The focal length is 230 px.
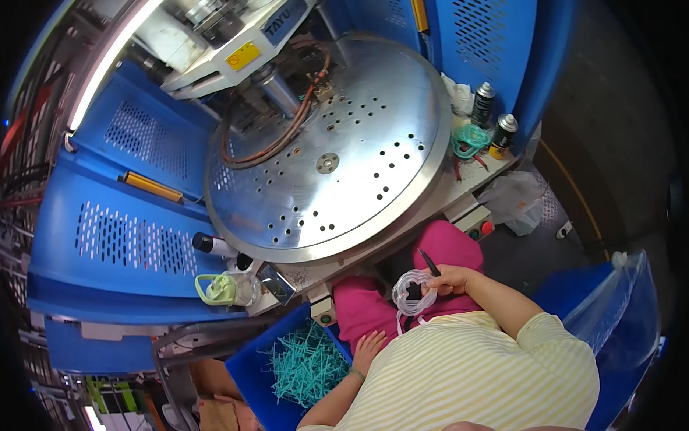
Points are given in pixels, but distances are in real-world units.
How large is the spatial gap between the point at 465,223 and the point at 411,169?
0.241m

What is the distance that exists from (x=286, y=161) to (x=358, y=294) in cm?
50.0

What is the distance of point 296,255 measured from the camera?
62.5 centimetres

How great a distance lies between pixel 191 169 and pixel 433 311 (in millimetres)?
1184

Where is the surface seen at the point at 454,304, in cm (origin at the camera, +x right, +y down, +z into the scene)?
(27.2, 21.6, 47.8)

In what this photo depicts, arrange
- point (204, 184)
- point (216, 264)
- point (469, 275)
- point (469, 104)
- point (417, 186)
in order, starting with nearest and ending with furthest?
point (469, 275) → point (417, 186) → point (469, 104) → point (216, 264) → point (204, 184)

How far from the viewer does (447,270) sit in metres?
0.488

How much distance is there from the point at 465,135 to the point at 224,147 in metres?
0.972

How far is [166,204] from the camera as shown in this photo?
2.205 feet

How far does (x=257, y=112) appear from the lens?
0.837 metres

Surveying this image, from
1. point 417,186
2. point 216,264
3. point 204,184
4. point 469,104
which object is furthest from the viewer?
point 204,184

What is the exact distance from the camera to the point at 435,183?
647mm

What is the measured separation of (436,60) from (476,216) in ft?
1.974

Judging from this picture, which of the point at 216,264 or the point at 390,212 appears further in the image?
the point at 216,264

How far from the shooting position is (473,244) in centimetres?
55.2

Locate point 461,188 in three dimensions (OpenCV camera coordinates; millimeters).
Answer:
(359, -86, 621)

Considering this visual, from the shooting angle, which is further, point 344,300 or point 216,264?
point 216,264

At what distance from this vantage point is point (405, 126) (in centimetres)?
62.0

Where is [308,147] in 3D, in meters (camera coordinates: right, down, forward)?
(-0.118, -0.224, 0.718)

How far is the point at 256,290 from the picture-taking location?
770 mm

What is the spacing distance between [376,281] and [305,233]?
408 millimetres

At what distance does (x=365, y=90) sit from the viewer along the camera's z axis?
713mm
